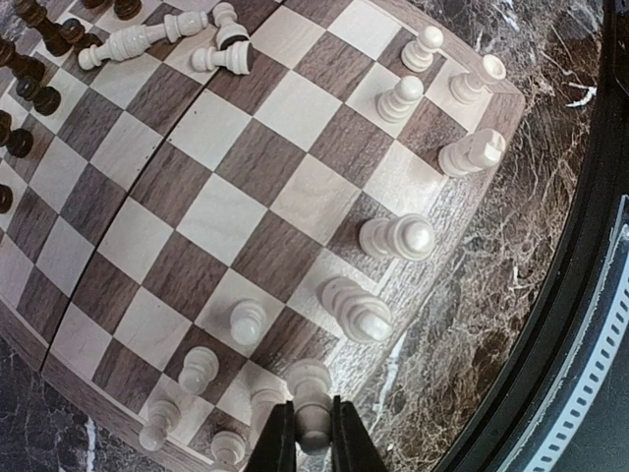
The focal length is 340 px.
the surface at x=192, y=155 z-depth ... 14.3 centimetres.
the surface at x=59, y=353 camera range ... 13.5 centimetres.
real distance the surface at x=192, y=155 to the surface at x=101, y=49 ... 7.7 centimetres.
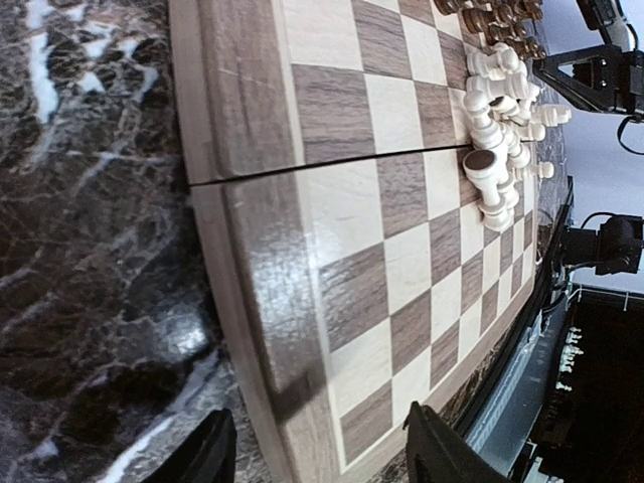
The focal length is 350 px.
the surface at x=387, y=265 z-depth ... 12.3 centimetres.
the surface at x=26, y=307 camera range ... 6.9 centimetres.
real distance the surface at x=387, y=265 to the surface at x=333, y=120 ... 5.5 centimetres.
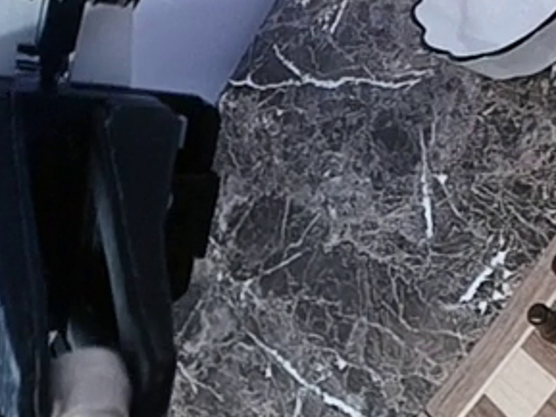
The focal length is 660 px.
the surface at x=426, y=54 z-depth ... 49.4 centimetres.
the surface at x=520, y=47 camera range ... 37.0 centimetres.
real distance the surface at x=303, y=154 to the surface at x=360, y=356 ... 20.0 centimetres.
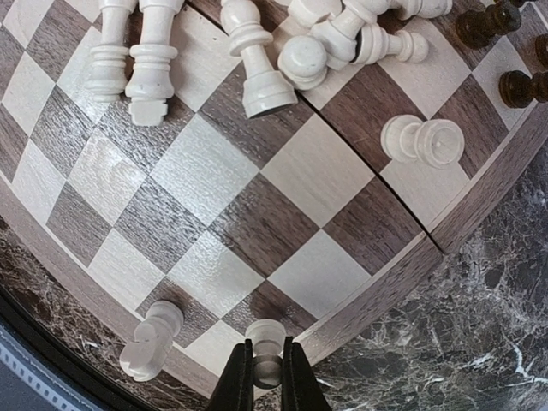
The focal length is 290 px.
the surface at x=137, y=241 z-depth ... 11.3 centimetres.
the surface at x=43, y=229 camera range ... 11.6 centimetres.
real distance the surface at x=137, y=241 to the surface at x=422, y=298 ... 14.8 centimetres.
